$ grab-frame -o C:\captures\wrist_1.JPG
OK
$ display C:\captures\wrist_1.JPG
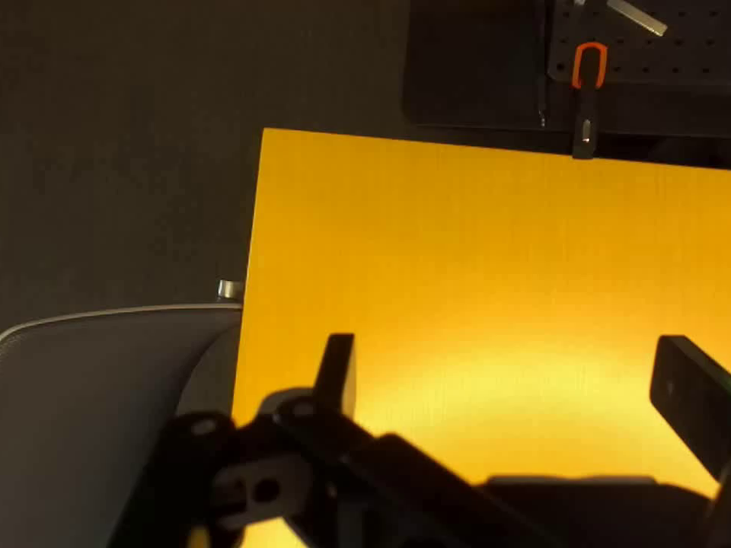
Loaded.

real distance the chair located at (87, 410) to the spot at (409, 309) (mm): 350
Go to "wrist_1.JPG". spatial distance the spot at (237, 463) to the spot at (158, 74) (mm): 1765
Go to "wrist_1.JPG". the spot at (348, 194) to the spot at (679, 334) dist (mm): 354
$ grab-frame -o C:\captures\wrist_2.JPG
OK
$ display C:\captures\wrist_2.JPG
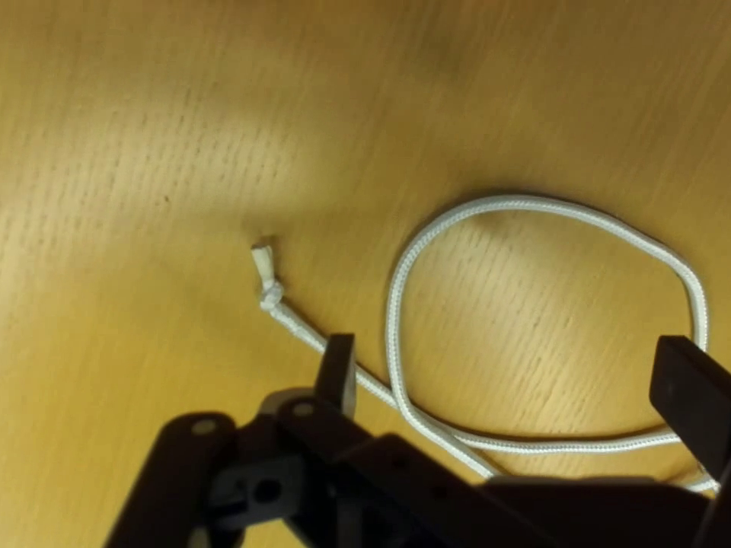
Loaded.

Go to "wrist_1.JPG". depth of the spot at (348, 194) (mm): 595
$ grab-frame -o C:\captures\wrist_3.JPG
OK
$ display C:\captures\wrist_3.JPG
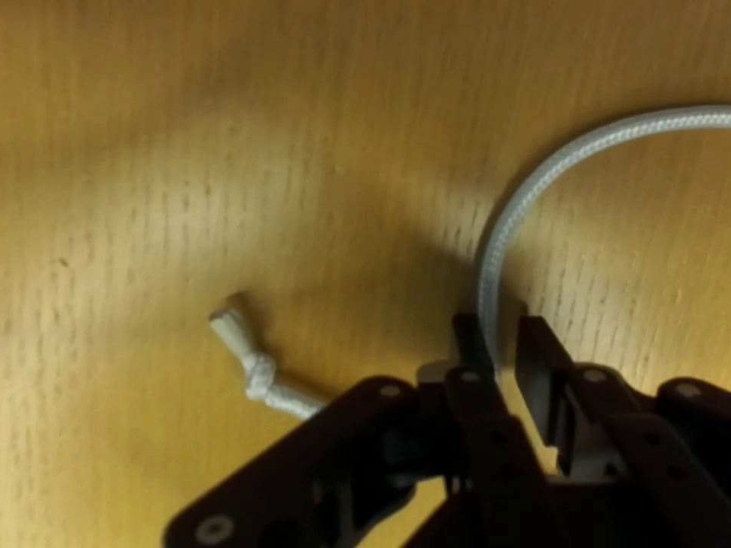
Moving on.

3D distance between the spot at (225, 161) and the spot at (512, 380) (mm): 106
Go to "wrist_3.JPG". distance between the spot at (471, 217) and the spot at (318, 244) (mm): 43
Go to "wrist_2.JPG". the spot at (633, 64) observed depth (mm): 214
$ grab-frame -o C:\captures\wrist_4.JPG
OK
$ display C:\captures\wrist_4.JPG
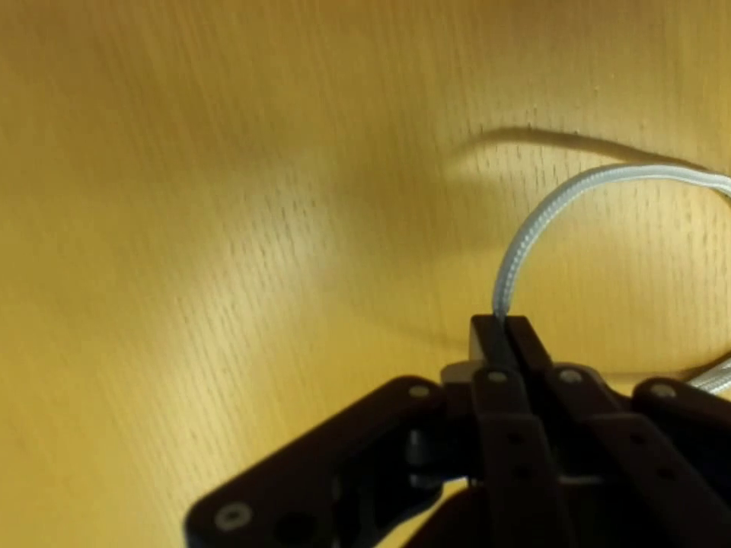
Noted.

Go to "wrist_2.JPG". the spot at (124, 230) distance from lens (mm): 227
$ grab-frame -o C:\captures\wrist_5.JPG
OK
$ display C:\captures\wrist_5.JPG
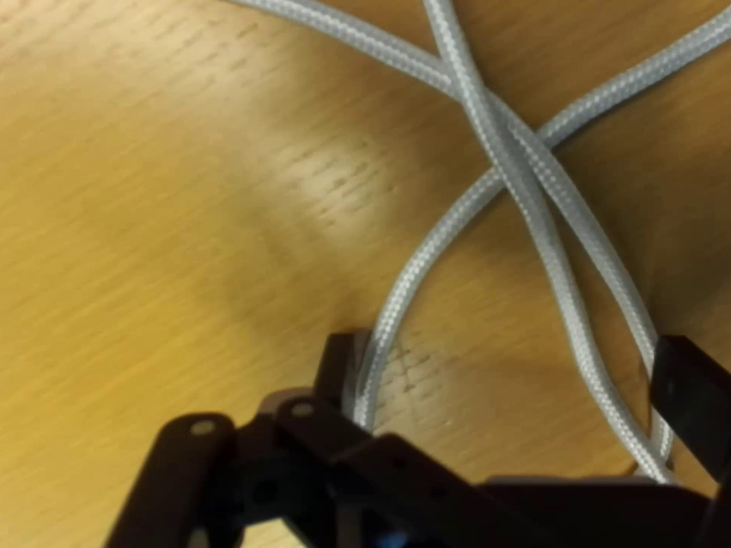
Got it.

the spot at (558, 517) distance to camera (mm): 86
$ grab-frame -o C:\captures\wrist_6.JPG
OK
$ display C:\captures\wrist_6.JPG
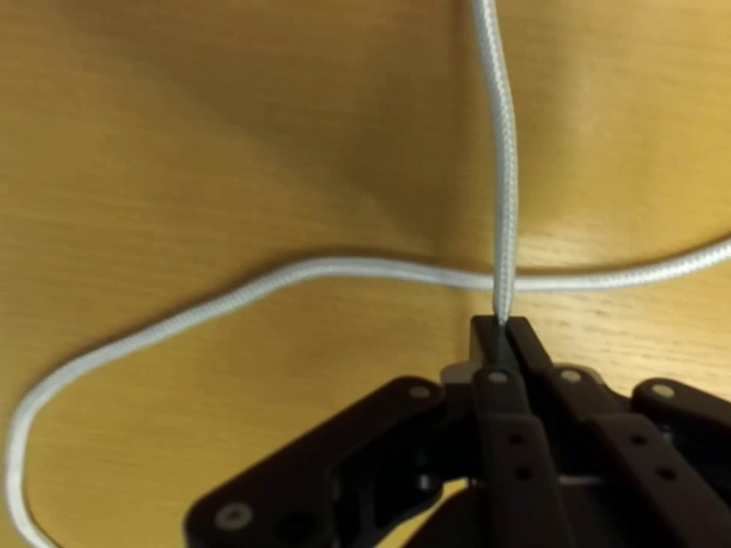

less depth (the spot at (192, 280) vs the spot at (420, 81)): spot at (420, 81)
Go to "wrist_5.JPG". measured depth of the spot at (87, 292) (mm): 161
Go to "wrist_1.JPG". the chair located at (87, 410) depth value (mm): 599
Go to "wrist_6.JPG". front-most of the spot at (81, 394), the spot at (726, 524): spot at (726, 524)
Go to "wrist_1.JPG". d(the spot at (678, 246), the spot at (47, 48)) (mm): 1913
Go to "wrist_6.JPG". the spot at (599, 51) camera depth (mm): 159
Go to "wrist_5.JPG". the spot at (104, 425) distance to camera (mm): 173
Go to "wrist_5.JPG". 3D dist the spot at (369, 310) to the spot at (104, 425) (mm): 88
